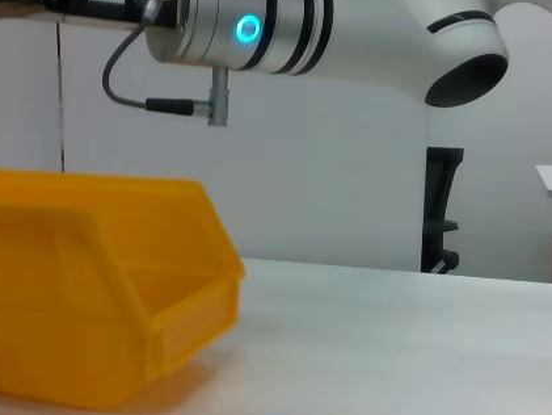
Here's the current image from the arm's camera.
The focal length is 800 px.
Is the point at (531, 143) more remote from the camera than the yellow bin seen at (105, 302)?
yes
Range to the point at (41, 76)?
85.3 centimetres
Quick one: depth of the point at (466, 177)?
272.1 centimetres
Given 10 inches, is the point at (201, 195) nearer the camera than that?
no
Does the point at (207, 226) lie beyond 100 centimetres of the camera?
no
